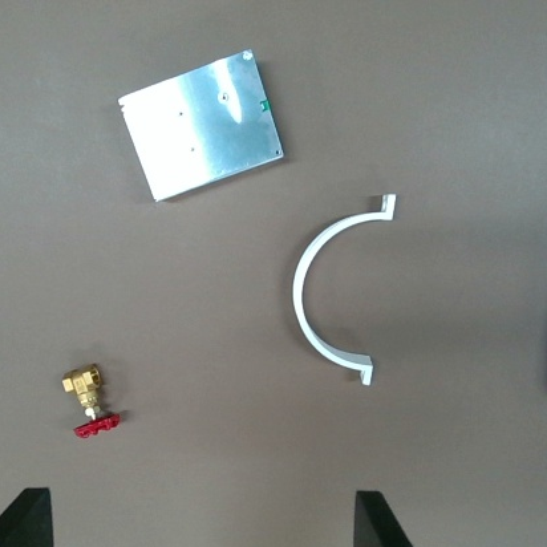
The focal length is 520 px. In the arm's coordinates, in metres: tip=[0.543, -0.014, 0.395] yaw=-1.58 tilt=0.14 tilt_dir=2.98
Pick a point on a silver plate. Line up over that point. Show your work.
Silver plate: at (202, 125)
Going straight down, the gripper lands at: (233, 298)
Gap right in the picture ≈ -0.026 m
Gap up in the picture ≈ 0.172 m
Picture right, in the arm's axes = (cos(yaw), sin(yaw)) = (cos(-1.58), sin(-1.58)) = (-0.009, -1.000)
Picture up, in the arm's axes = (-sin(yaw), cos(yaw)) = (1.000, -0.009)
Move = gap right * picture right + gap up * picture up = -0.026 * (-0.009, -1.000) + 0.172 * (1.000, -0.009) = (0.172, 0.024) m
Target = tip + move = (0.543, -0.014) + (0.172, 0.024) = (0.715, 0.010) m
Distance to move = sqrt(0.172^2 + 0.024^2) = 0.174 m
Lined up to begin with (within 0.02 m)? 0.174 >= 0.02, so no
